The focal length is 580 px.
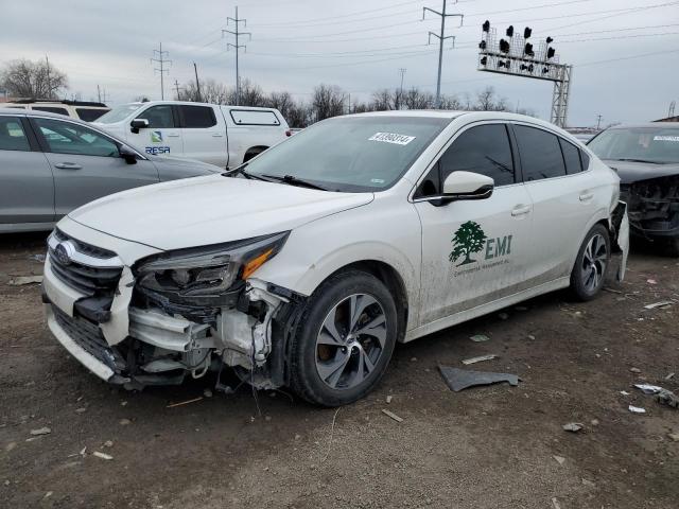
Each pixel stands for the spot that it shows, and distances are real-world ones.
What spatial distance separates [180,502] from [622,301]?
4786 millimetres

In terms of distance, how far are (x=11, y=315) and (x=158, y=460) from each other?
2.59 metres

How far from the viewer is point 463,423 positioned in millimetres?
3256

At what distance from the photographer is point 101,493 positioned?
2.54 m

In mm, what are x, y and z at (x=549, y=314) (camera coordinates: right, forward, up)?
(1891, 5199, -541)

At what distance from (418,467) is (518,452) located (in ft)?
1.87

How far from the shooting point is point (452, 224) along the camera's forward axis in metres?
3.72

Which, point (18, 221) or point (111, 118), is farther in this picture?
point (111, 118)

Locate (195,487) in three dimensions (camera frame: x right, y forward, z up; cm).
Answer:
(-65, 261, -105)

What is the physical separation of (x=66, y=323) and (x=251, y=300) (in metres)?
1.21

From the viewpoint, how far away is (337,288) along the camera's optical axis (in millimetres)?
3094

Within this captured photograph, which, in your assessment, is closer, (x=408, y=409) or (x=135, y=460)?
(x=135, y=460)

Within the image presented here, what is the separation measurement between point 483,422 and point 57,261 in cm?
258

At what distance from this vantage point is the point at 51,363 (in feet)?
12.3

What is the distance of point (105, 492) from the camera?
100 inches

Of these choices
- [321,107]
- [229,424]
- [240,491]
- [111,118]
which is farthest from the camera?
[321,107]

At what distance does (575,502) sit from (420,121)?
8.66 ft

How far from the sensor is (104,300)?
287 cm

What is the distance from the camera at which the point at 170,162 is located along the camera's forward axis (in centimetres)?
751

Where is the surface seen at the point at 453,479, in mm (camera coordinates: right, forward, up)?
(542, 2738, -1072)

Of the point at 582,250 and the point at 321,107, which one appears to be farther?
the point at 321,107

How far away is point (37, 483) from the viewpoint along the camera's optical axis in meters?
2.59

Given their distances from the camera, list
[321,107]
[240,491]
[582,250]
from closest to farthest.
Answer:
[240,491] < [582,250] < [321,107]
